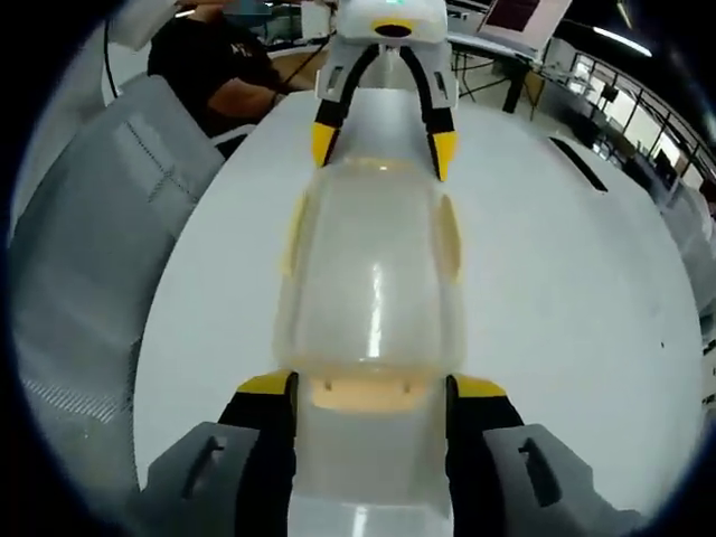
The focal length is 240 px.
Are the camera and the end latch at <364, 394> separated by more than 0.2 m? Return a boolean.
false
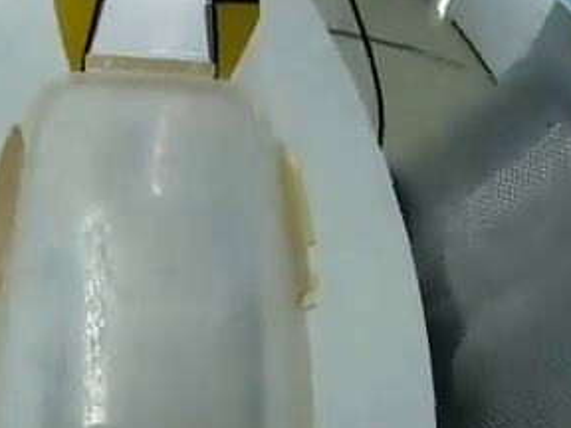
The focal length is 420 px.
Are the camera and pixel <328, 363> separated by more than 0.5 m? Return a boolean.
false
